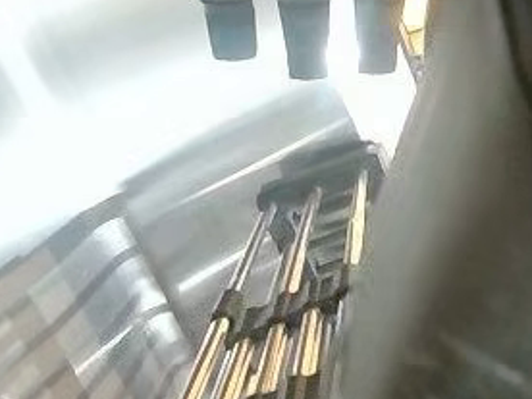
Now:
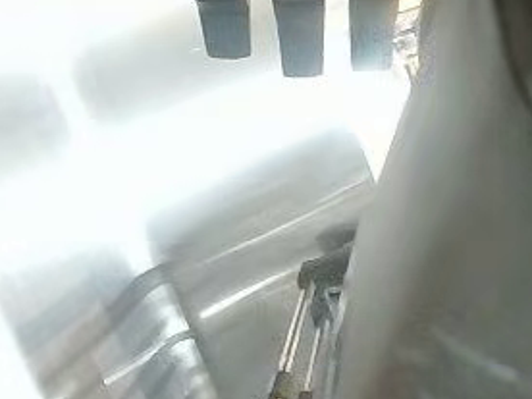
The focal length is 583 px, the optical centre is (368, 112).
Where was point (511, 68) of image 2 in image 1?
on the gripper
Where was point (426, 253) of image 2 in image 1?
on the gripper
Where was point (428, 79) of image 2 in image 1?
moved
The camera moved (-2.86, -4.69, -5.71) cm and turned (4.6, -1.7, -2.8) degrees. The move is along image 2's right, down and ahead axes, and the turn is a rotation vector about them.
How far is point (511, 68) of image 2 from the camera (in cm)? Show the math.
In image 1: it moves with the camera, so can't triangulate
Estimated depth ≈ 5.2 cm
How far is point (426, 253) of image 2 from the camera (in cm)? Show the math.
In image 1: it moves with the camera, so can't triangulate
Estimated depth ≈ 6.5 cm
